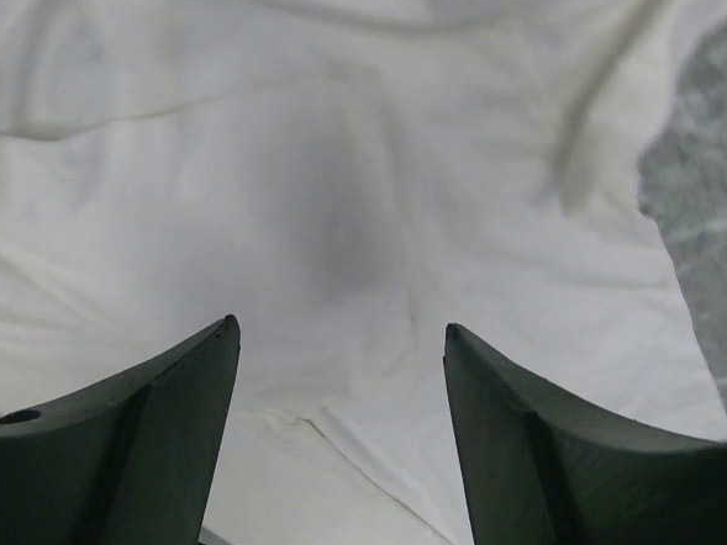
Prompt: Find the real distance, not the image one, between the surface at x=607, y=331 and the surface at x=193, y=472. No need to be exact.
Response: 0.30 m

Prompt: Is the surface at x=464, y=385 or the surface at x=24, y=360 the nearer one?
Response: the surface at x=464, y=385

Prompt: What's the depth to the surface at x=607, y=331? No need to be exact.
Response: 0.33 m

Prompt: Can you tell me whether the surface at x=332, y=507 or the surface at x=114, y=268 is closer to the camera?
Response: the surface at x=114, y=268

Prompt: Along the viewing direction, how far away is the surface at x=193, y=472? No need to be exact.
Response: 0.11 m

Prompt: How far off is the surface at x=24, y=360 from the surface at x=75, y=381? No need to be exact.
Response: 0.03 m

